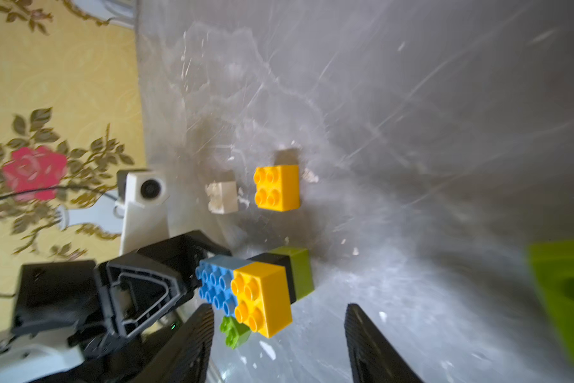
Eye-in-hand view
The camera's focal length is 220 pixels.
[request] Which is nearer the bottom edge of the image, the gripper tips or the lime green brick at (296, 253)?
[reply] The gripper tips are closer to the bottom edge than the lime green brick at (296, 253).
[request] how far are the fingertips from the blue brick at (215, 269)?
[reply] Around 91 millimetres, I'd say.
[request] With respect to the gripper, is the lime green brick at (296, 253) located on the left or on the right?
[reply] Easy: right.
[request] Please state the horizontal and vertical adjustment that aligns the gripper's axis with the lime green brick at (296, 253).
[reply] Go 15 millimetres right and 25 millimetres down.
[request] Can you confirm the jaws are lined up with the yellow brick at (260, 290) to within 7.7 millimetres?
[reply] Nope
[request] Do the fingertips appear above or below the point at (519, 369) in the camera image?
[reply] In the camera image, the fingertips are above the point at (519, 369).
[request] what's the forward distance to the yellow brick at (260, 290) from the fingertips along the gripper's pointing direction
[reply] 26 millimetres forward.
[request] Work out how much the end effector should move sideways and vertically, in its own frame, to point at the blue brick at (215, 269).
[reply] Go 49 millimetres left and 40 millimetres down.
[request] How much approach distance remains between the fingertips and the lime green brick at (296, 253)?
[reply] Looks like 66 millimetres.
